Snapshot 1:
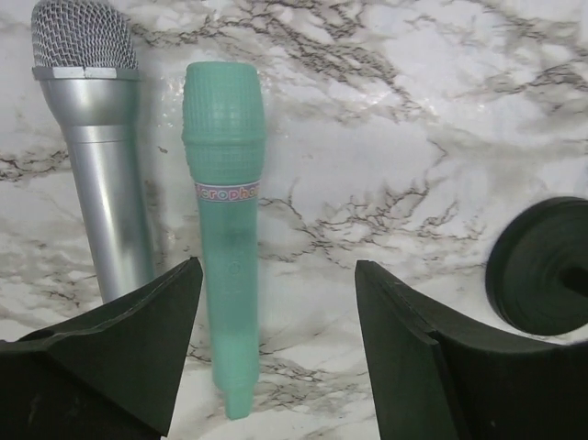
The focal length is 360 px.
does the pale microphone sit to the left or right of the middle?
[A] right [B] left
B
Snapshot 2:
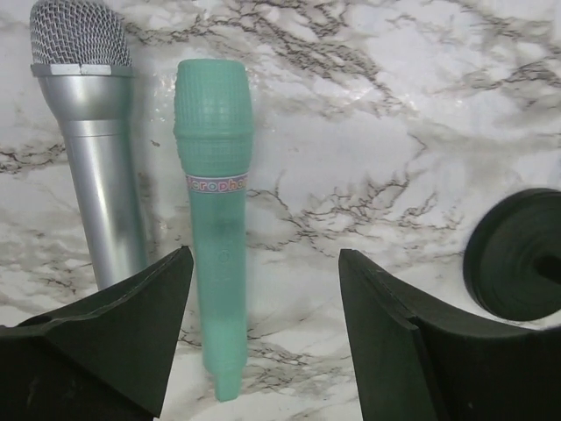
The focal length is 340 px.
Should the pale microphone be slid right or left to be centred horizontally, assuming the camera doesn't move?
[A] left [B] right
B
